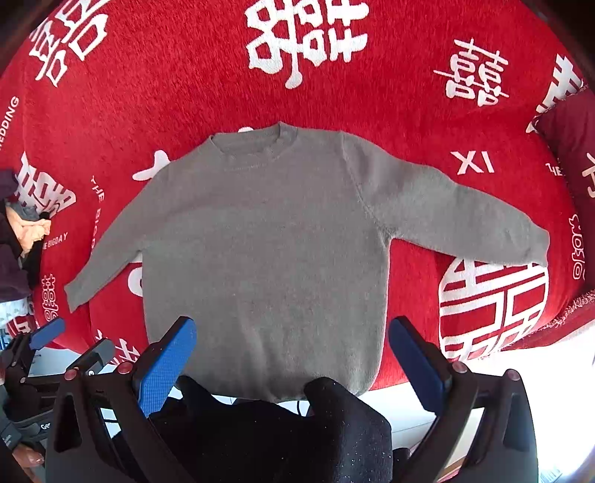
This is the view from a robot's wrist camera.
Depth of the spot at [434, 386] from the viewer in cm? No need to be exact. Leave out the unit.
7
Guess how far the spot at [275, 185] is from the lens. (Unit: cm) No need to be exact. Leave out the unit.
35
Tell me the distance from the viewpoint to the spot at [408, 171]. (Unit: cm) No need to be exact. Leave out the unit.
32
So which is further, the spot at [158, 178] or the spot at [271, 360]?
spot at [158, 178]
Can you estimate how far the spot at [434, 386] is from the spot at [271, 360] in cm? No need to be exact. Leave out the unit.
28
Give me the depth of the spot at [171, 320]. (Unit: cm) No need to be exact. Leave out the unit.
34
